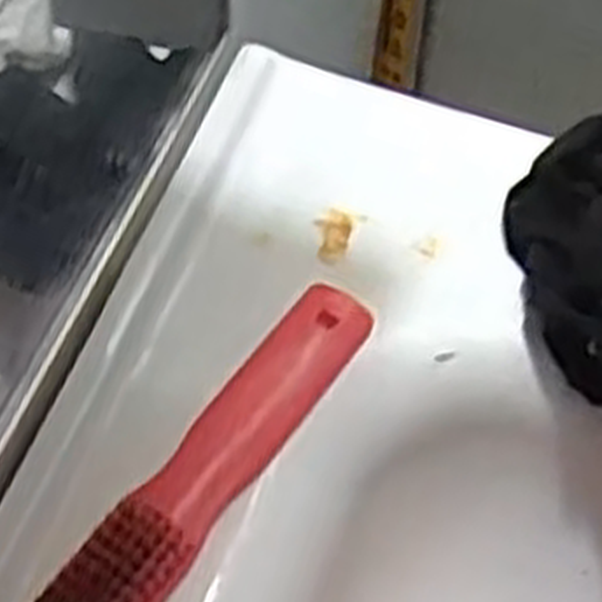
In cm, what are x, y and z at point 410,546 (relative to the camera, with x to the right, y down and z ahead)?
(4.6, 10.2, 57.3)

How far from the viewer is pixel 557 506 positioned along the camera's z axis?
0.570 m

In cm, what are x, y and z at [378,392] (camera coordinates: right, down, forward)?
(3.2, 3.7, 55.4)

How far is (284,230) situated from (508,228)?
97 mm

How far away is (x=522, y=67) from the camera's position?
1.036m

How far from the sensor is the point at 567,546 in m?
0.573

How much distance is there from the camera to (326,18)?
1.103m

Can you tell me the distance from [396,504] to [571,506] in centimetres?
7.2

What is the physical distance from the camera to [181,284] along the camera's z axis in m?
0.589

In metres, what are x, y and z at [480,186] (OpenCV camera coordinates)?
(0.082, -0.053, 0.615)

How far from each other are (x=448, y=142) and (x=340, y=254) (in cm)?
9.1

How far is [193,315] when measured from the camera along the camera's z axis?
0.583 metres

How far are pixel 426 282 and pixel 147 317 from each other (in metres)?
0.123

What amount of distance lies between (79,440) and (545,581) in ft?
0.681

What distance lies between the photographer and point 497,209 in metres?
0.605

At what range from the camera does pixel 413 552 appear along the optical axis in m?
0.573

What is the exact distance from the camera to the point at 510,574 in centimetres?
57.7
